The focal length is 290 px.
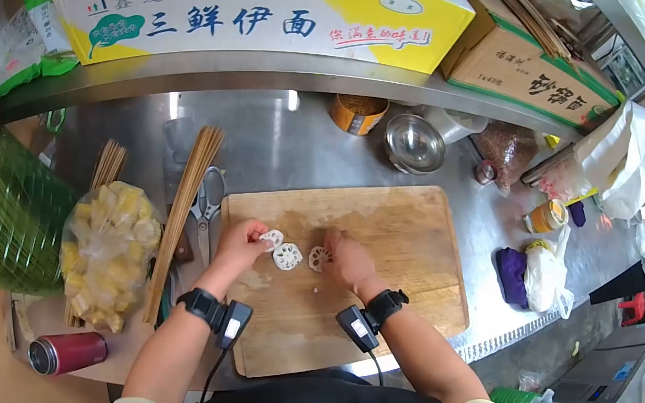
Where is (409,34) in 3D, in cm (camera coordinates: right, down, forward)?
(10.7, -21.1, 31.5)

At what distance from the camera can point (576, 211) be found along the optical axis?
839mm

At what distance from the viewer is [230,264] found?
1.265 ft

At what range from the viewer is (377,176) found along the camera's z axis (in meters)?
0.673

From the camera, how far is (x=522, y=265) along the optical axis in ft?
2.084

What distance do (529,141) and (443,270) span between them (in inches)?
19.07

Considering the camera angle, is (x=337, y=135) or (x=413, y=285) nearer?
(x=413, y=285)

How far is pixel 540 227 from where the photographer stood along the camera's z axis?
0.658 metres

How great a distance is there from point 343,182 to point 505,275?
47.3 cm

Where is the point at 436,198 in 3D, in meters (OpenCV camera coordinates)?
(0.257, -0.007, 0.625)

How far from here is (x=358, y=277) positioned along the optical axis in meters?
0.412

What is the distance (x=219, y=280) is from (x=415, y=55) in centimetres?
40.6

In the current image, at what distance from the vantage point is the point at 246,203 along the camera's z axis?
1.727ft

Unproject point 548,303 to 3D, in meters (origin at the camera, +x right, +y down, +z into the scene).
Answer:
(0.625, 0.278, 0.597)

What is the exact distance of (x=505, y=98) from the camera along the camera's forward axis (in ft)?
1.368

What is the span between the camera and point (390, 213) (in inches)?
22.54

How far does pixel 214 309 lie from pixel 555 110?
0.695 m

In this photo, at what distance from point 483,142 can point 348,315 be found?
632 mm

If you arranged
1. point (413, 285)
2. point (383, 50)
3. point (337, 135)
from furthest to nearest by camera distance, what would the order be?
point (337, 135), point (413, 285), point (383, 50)

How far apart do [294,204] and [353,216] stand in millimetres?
115

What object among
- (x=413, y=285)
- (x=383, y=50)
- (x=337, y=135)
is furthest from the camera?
(x=337, y=135)
